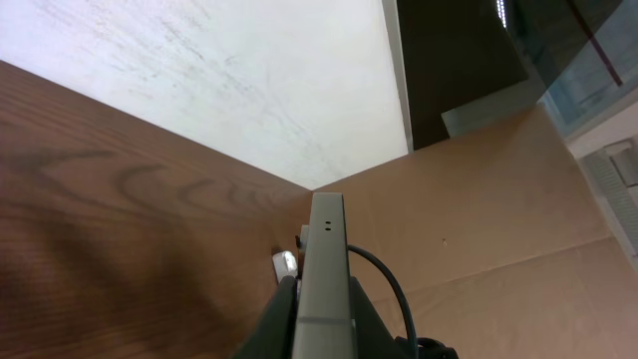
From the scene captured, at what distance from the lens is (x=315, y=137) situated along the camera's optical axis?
0.71m

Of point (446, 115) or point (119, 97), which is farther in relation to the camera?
point (446, 115)

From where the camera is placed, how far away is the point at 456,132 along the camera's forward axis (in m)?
1.01

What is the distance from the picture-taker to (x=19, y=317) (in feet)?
0.81

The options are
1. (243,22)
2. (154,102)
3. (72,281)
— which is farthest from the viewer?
(154,102)

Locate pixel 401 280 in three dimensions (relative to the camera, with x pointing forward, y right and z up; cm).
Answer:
(100.0, 24.5, -31.2)

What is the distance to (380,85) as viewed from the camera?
1.871 feet

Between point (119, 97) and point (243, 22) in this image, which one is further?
point (119, 97)

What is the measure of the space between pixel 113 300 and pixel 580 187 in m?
1.06

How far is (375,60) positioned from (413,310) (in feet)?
2.56

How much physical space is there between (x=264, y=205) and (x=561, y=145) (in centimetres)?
83.2

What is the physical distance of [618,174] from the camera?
8.223 feet

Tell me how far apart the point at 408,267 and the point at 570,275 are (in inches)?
16.51

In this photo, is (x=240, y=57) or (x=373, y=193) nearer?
(x=240, y=57)

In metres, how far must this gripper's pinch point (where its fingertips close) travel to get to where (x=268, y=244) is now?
0.62

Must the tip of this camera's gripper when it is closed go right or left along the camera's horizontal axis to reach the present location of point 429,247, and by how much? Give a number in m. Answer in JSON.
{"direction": "right", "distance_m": 0.327}

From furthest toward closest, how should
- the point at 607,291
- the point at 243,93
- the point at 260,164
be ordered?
the point at 607,291
the point at 260,164
the point at 243,93

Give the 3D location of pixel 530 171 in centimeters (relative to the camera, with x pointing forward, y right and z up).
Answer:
(91.5, 59.5, 2.5)

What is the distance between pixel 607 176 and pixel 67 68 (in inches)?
130.61

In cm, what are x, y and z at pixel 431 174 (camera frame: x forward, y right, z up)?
(102.0, 34.4, 1.9)

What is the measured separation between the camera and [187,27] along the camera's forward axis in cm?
33.0

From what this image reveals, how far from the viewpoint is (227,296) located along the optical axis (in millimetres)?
498

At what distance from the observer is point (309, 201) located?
43.56 inches

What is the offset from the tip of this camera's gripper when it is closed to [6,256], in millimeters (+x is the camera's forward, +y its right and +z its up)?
(157, -247, -27)

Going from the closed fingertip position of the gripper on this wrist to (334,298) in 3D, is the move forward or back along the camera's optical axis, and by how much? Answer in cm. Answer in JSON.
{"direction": "back", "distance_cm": 2.0}

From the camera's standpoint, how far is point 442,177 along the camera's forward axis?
100.4 centimetres

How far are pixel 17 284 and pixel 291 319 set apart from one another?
11.79 inches
